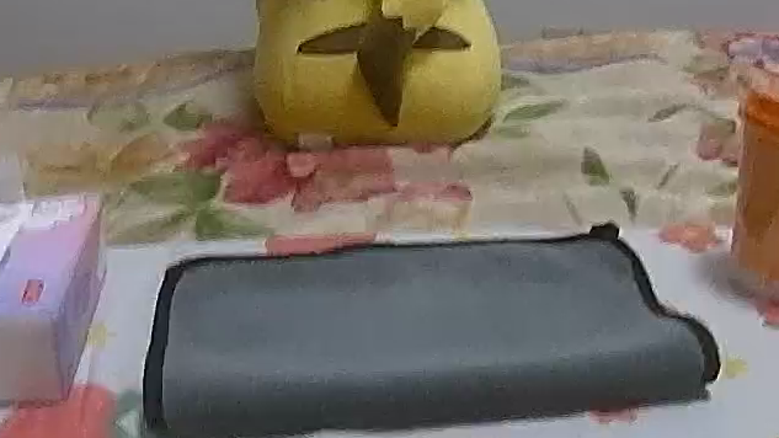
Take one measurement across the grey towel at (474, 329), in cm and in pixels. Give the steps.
Real size ~ 30.0 cm
Opposite edges: (145, 355), (683, 314)
Size in pixels = sqrt((683 - 145)**2 + (355 - 314)**2) = 540 px
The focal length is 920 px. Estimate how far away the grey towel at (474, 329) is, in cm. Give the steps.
Distance = focal length * real size / size in pixels = 920 * 30.0 / 540 = 51.1 cm
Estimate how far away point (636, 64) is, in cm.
105.3
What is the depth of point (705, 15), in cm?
185.9
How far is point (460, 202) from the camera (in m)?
0.73
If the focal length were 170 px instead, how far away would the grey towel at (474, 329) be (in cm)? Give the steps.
Distance = focal length * real size / size in pixels = 170 * 30.0 / 540 = 9.4 cm
